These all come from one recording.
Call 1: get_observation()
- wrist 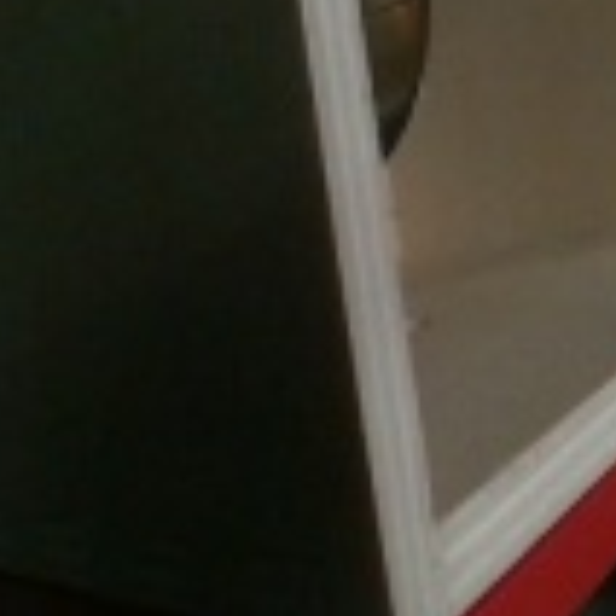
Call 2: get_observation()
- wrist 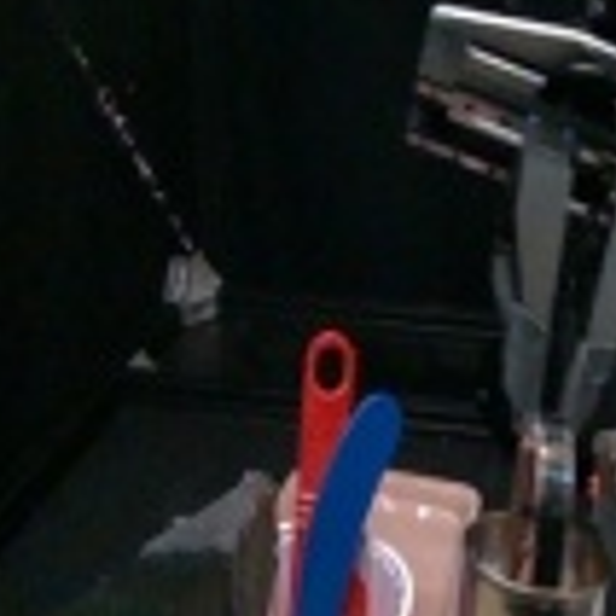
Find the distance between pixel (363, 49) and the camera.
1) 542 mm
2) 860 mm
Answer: 2
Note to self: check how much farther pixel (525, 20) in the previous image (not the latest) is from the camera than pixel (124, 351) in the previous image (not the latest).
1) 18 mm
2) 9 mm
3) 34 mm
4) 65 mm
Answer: 4
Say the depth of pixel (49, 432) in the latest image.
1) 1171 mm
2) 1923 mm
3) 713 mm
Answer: 3
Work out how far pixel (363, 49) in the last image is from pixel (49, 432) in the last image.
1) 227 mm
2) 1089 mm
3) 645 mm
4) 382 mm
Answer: 4
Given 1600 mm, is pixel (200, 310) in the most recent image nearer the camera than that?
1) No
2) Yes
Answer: 2
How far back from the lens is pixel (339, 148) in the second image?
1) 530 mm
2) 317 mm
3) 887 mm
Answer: 3
